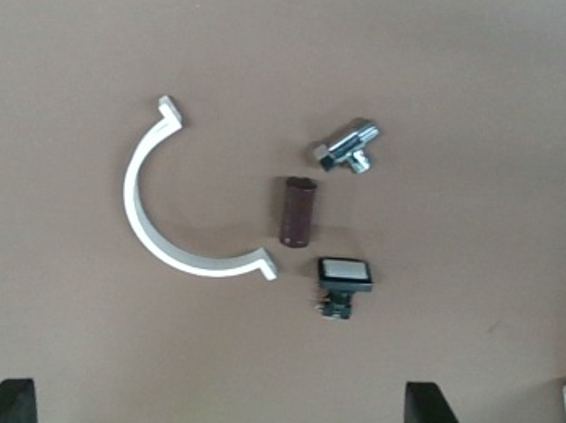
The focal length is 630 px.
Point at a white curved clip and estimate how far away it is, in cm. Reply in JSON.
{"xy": [257, 261], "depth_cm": 60.1}
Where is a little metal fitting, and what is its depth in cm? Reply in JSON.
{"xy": [343, 149], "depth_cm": 55.8}
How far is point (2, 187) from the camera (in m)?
0.58
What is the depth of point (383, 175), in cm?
58.8
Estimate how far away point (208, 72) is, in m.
0.55
